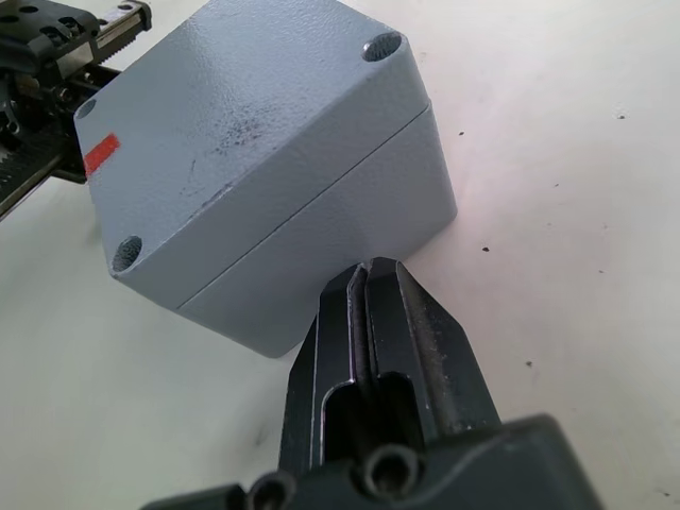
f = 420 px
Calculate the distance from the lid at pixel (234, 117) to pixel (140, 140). Roughly 0.028m
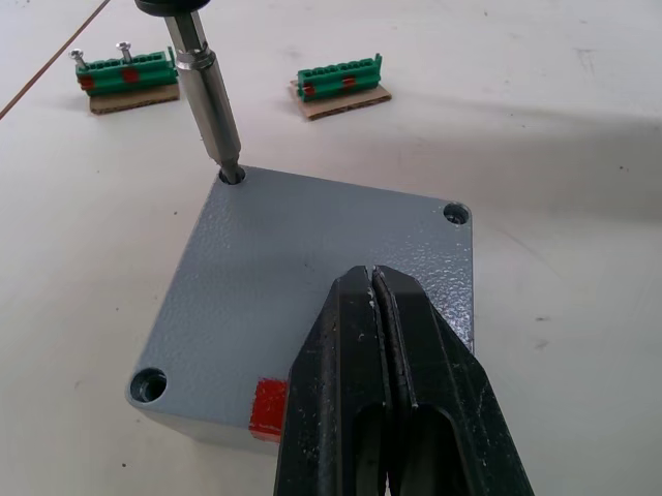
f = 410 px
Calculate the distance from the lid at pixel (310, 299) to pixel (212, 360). Roughly 0.027m
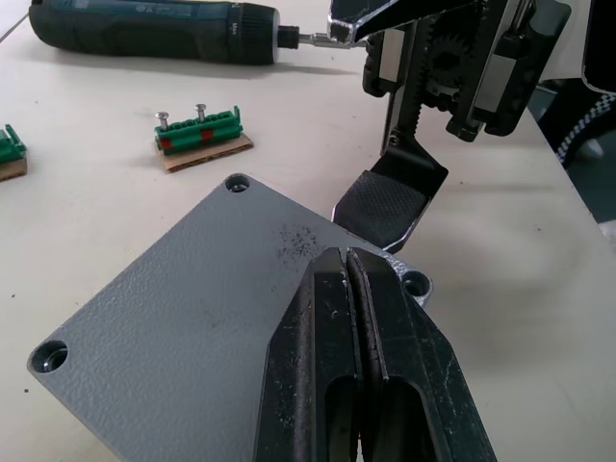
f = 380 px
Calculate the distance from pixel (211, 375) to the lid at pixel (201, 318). Roughly 0.015m
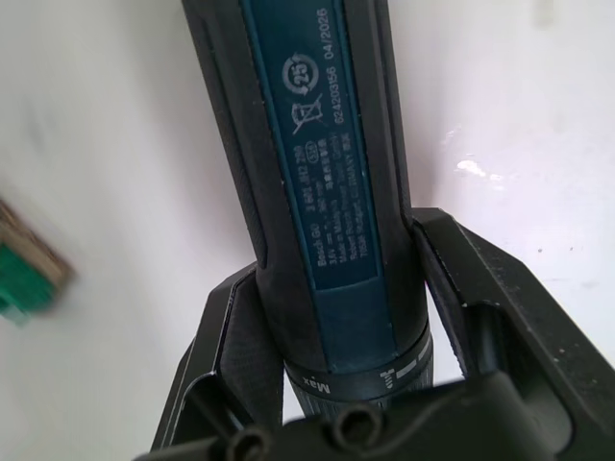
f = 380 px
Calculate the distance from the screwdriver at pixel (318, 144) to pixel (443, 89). Roughly 0.046m
